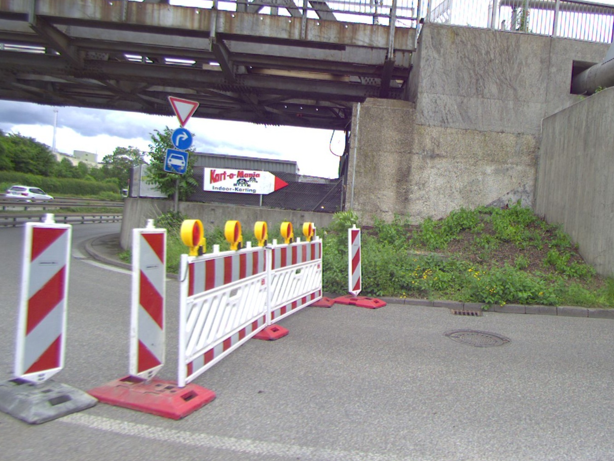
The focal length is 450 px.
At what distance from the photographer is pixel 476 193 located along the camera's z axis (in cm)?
1240

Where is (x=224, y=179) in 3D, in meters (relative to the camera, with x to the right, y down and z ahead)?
(-2.31, -1.39, 13.11)

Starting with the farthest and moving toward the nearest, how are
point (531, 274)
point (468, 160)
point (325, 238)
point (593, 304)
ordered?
point (468, 160) > point (325, 238) > point (531, 274) > point (593, 304)

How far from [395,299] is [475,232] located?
383 cm

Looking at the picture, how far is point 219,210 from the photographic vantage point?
13.1 metres

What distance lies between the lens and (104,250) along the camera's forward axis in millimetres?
14217

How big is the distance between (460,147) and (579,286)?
5914 millimetres

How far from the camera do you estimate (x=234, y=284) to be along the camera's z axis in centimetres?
457

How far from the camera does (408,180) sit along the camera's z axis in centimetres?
1256

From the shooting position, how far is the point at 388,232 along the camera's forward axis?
33.4 feet

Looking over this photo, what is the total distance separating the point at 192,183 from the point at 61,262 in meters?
9.76

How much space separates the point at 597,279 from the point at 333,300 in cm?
548

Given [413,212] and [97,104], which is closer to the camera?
[413,212]

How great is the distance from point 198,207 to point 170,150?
5.39ft

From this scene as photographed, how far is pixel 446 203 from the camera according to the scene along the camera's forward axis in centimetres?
1250

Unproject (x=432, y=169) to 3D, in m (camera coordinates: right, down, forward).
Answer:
(3.56, -1.68, 12.49)

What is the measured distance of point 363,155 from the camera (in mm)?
12618

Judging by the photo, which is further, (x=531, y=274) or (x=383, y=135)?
(x=383, y=135)

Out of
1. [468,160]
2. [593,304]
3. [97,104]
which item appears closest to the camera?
[593,304]

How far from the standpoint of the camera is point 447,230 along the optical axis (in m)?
10.8

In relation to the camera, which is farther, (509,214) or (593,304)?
(509,214)

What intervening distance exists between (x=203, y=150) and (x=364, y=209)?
15476 millimetres

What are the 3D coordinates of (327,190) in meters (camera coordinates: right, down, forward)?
(0.61, -1.10, 12.88)
